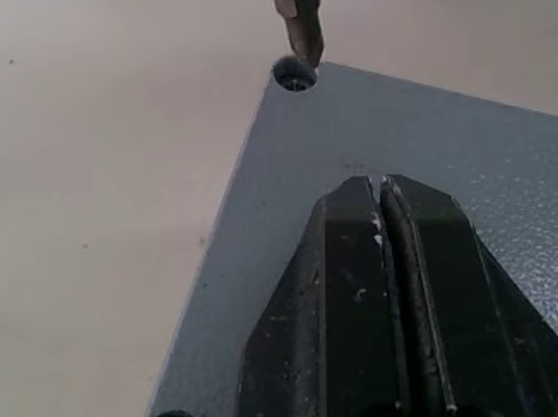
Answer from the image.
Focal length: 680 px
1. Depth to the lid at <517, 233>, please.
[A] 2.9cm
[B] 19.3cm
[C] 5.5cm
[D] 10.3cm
D
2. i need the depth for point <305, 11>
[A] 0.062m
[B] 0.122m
B
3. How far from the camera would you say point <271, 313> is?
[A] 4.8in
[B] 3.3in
B
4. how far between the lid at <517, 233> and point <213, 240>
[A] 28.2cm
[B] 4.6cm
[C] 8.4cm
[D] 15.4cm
B
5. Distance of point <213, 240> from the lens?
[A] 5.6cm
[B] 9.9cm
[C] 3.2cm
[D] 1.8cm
B
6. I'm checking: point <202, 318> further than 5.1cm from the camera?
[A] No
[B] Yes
B
